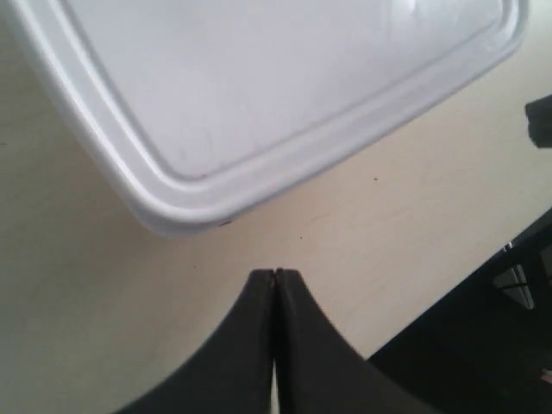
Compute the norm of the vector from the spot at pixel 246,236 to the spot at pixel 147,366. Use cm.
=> 7.3
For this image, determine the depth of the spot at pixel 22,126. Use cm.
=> 17.3
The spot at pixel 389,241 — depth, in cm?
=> 23.6
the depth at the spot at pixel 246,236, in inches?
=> 8.2
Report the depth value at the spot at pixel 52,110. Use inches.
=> 6.9
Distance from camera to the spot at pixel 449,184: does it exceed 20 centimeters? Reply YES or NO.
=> YES
